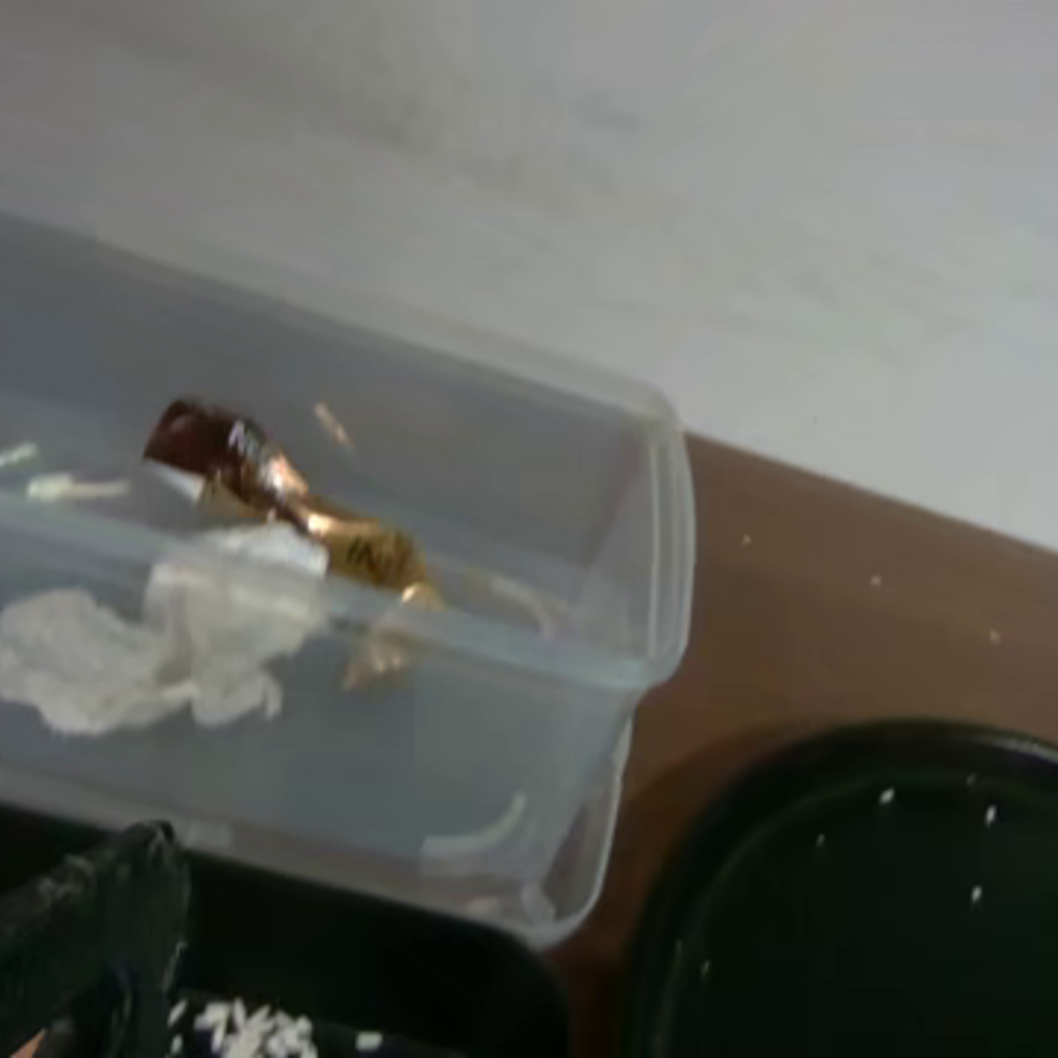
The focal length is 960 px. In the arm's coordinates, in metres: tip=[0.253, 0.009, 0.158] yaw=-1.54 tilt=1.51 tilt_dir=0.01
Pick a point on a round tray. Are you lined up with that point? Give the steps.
Round tray: at (927, 883)
Going straight down, the gripper lands: below the image
Offset right in the image ≈ 0.161 m
Offset up in the image ≈ 0.176 m
Image right, in the arm's axes = (cos(yaw), sin(yaw)) = (cos(-1.54), sin(-1.54)) = (0.031, -1.000)
Image up, in the arm's axes = (-sin(yaw), cos(yaw)) = (1.000, 0.031)
Move = offset right × image right + offset up × image up = 0.161 × (0.031, -1.000) + 0.176 × (1.000, 0.031) = (0.181, -0.156) m
Target = tip + move = (0.253, 0.009) + (0.181, -0.156) = (0.434, -0.147) m
Length of the move = √(0.181² + (-0.156)²) = 0.239 m
Lined up (within 0.02 m)? 0.239 ≥ 0.02, so no
